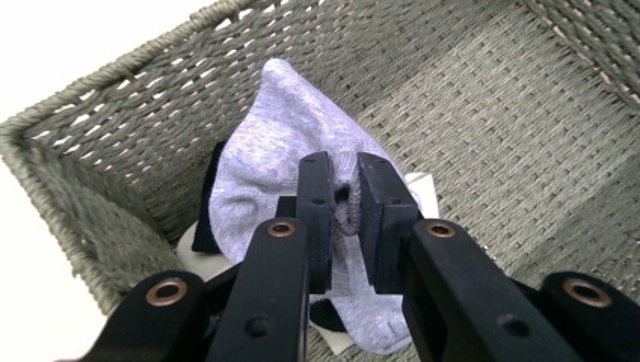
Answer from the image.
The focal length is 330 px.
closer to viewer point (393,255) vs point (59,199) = point (393,255)
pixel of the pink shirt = No pink shirt in view
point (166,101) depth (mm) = 177
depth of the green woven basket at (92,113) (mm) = 152
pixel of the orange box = Not in the image
